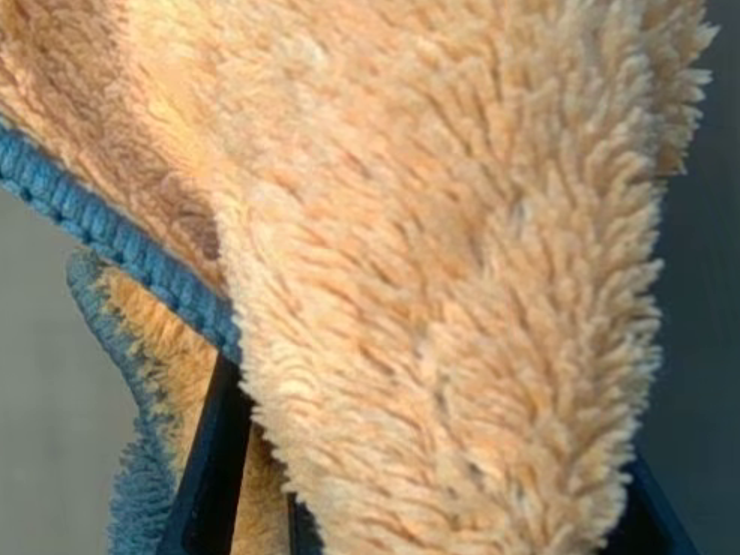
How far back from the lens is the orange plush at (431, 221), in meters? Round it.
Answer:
0.07 m
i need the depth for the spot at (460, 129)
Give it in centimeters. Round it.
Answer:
6 cm
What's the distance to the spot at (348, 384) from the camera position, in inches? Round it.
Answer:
3 in
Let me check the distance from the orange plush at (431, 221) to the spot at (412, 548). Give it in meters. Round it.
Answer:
0.02 m
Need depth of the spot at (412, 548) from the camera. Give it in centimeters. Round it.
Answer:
7 cm
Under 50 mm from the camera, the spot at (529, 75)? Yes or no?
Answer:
No
